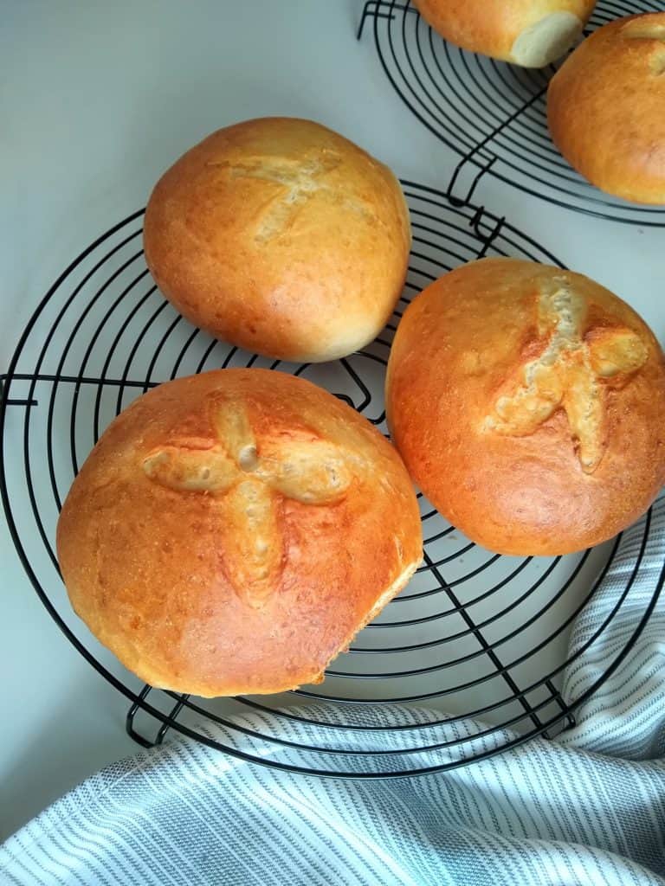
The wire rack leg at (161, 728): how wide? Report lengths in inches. 0.8 in
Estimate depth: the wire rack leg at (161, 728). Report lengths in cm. 45.9 cm
